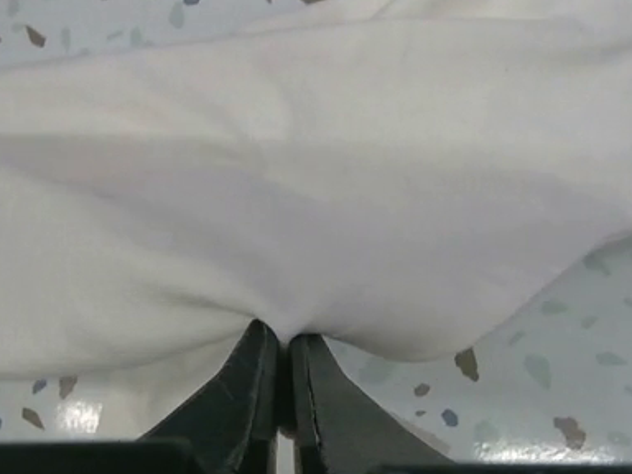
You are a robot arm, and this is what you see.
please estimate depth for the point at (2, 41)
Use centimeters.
About 40.4 cm

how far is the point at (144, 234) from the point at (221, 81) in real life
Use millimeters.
About 99 mm

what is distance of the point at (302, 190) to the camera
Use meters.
About 0.332 m

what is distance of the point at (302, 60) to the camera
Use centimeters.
About 35.0 cm

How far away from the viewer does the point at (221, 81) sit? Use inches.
About 13.9 in

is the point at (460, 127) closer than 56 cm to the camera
Yes

